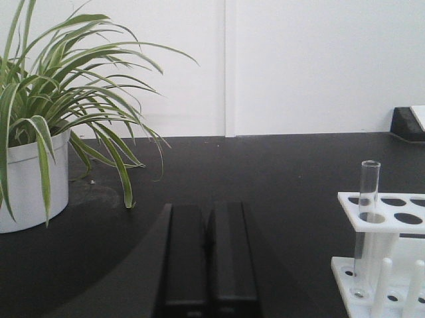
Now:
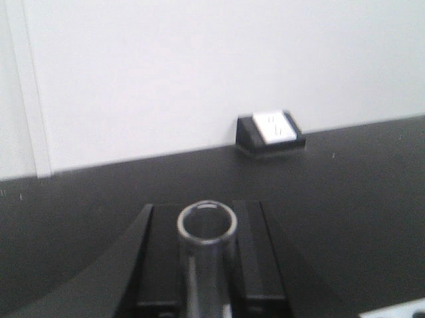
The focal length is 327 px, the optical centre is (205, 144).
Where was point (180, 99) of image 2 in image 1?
[341, 86]
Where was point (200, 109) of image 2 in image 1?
[358, 97]
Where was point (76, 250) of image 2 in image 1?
[261, 175]
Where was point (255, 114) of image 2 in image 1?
[413, 105]
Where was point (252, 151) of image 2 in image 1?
[408, 137]
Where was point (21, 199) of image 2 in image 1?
[218, 146]
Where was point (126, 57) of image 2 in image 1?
[300, 51]
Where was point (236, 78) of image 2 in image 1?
[396, 70]
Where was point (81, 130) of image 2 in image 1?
[259, 106]
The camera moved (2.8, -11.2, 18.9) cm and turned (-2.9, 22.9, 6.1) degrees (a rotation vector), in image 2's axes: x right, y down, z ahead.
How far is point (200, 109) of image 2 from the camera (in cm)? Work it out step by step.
Match in image 1: (358, 97)
Lens distortion: small
Without the rotation = (358, 97) rotated by (2.9, -22.9, -6.1) degrees = (212, 77)
Parallax in y = 77 − 109 = -32 px
Pixels from centre = 77 − 144 = -67 px
Depth = (focal length × move down − pixels from centre × move ahead) ÷ parallax = (327 × (-11.2) − (-67) × 18.9) ÷ (-32) = (-3662.4 − (-1266.3)) ÷ (-32) = -2396.1 ÷ (-32) = 74.9 cm
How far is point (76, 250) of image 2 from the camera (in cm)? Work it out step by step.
Match in image 1: (261, 175)
Lens distortion: small
Without the rotation = (261, 175) rotated by (2.9, -22.9, -6.1) degrees = (131, 159)
Parallax in y = 159 − 250 = -91 px
Pixels from centre = 159 − 144 = 15 px
Depth = (focal length × move down − pixels from centre × move ahead) ÷ parallax = (327 × (-11.2) − 15 × 18.9) ÷ (-91) = (-3662.4 − 283.5) ÷ (-91) = -3945.9 ÷ (-91) = 43.4 cm
